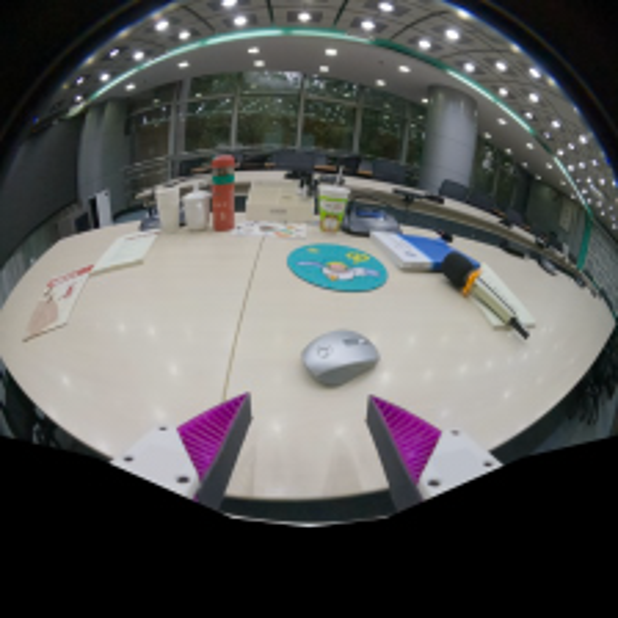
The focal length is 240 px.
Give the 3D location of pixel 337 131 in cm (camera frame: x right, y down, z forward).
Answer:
(62.6, -388.8, 421.5)

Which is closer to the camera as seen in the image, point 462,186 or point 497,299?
point 497,299

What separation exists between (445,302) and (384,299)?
145 mm

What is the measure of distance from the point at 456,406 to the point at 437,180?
13.874 ft

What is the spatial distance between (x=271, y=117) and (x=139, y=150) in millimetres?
3054

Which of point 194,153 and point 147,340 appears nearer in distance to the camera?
point 147,340

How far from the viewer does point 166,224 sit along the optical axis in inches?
24.31

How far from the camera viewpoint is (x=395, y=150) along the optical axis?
177.90 inches

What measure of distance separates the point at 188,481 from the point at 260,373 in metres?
0.213

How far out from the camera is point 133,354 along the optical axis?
265 millimetres

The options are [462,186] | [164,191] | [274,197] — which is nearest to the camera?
[164,191]

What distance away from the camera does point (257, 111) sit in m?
3.685

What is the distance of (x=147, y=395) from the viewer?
22.1 cm

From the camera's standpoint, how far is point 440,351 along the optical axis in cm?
32.7

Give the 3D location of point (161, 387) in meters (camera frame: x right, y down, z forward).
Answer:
(-0.176, 0.094, 0.236)

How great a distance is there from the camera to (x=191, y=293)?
15.43 inches

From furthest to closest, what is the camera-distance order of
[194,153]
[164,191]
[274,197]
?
1. [194,153]
2. [274,197]
3. [164,191]

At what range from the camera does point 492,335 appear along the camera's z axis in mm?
368

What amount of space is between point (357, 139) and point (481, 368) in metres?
5.660

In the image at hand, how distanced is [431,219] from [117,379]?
2.558 meters

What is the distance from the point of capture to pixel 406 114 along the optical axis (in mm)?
3844

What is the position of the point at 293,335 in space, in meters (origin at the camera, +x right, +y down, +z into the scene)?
(-0.022, 0.037, 0.334)

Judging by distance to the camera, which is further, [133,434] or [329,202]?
[329,202]
